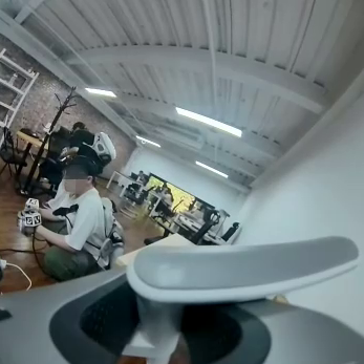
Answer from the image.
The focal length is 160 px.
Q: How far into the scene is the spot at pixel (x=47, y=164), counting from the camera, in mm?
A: Roughly 1937 mm.
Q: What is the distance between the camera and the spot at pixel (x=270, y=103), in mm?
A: The depth is 2273 mm.
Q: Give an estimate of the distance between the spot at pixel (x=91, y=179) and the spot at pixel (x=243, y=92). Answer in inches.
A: My estimate is 101.8 in.
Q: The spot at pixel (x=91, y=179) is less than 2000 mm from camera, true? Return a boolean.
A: true
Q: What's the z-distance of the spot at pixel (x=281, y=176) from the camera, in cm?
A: Looks like 259.0 cm.
